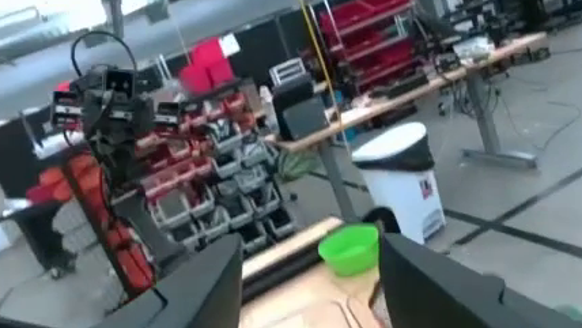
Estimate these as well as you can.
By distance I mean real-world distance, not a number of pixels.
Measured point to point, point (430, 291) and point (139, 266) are 2.98 m apart.
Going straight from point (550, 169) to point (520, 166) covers 0.20 m.
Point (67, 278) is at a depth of 4.20 m.
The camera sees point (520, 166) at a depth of 3.02 m.
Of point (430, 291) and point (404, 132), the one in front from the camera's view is point (430, 291).
